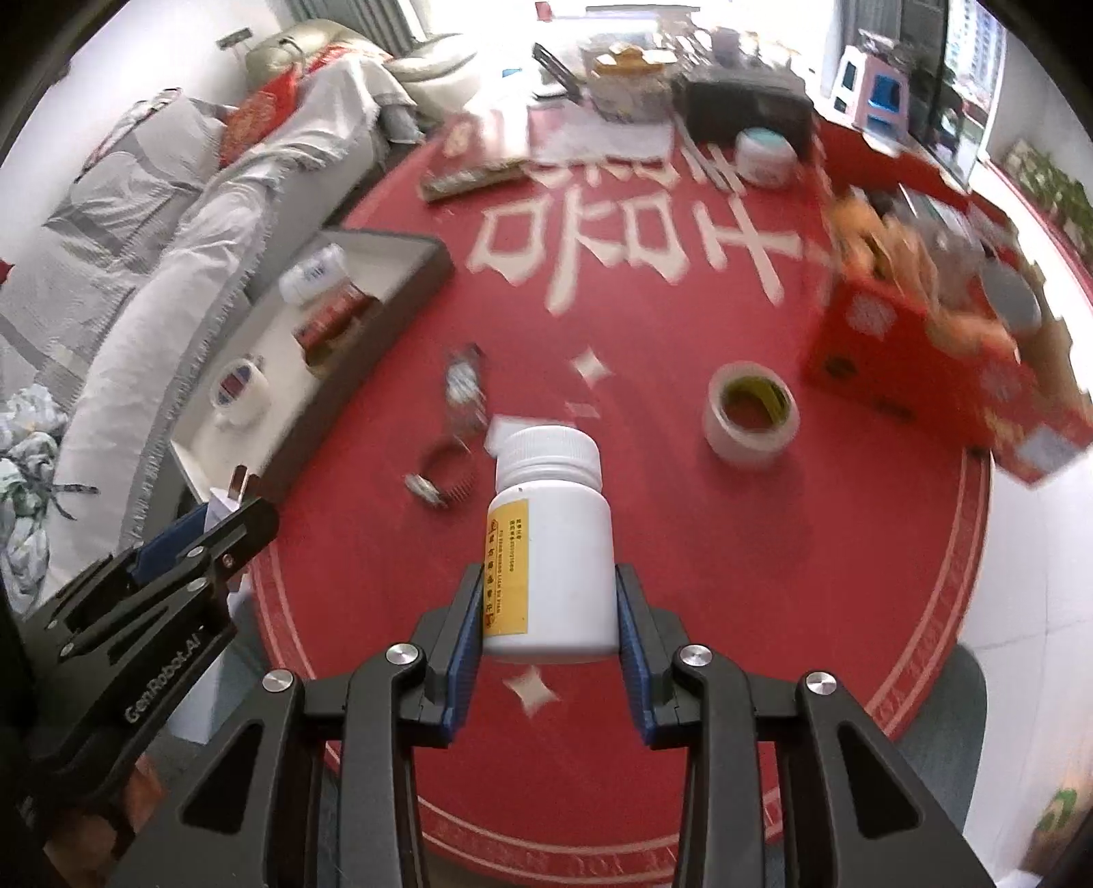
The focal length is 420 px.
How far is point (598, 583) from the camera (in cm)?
9.6
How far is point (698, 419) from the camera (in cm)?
23.2
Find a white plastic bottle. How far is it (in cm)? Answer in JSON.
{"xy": [548, 602], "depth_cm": 9.0}
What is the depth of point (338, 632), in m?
0.220
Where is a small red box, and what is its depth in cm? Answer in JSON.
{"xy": [878, 350], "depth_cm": 17.2}
